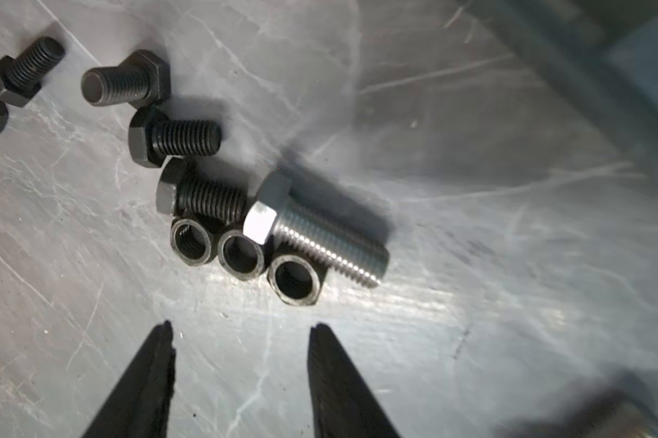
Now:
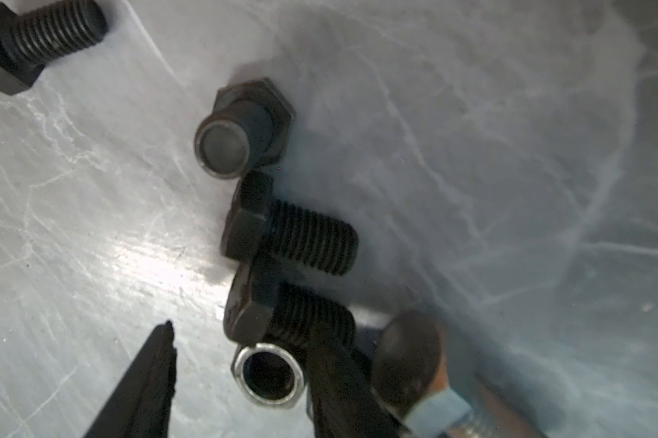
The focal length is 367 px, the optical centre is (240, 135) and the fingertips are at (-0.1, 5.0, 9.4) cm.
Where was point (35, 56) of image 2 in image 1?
[27, 79]
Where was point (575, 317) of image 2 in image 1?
[372, 147]
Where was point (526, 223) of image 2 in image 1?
[318, 90]
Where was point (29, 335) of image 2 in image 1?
[73, 267]
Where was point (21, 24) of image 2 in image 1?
[15, 63]
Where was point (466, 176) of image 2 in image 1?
[273, 71]
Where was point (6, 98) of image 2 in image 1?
[27, 114]
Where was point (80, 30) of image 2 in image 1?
[43, 56]
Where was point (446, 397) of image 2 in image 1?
[258, 208]
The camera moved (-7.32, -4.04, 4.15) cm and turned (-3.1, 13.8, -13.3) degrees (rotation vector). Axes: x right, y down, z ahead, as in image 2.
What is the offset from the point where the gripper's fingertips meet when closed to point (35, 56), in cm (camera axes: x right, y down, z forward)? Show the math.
In image 1: (27, 79)
Lens distortion: small
With the camera's turn undone = (27, 79) rotated by (3.1, -13.8, 13.3) degrees = (-90, -24)
Shift in x = -90 - 35 = -125 px
Pixels from centre = -90 - 240 = -330 px
Depth = (focal length * move right - pixels from centre * move ahead) / shift = (367 * (-7.32) - (-330) * 4.15) / (-125) = (-2686.44 - (-1369.5)) / (-125) = -1316.94 / (-125) = 10.5 cm
Right of the camera = (x - centre x) * depth / focal length = (35 - 240) * 10.5 / 367 = -5.9 cm
Down from the camera = (y - centre y) * depth / focal length = (56 - 135) * 10.5 / 367 = -2.3 cm
From the fingertips = (right, down, depth) - fingertips = (-5.9, -2.3, 10.5) - (-0.1, 5.0, 9.4) = (-5.8, -7.3, 1.1) cm
Would the fingertips close on that exact spot? no
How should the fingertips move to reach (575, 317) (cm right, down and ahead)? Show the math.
In image 1: (372, 147)
Lens distortion: small
With the camera's turn undone = (372, 147) rotated by (3.1, -13.8, 13.3) degrees = (275, 146)
Shift in x = 275 - 575 = -300 px
Pixels from centre = 275 - 240 = 35 px
Depth = (focal length * move right - pixels from centre * move ahead) / shift = (367 * (-7.32) - 35 * 4.15) / (-300) = (-2686.44 - 145.25) / (-300) = -2831.69 / (-300) = 9.4 cm
Right of the camera ≈ 8.6 cm
Down from the camera ≈ 4.4 cm
From the fingertips = (right, down, depth) - fingertips = (8.6, 4.4, 9.4) - (-0.1, 5.0, 9.4) = (8.7, -0.6, 0.0) cm
Would the fingertips close on that exact spot? no
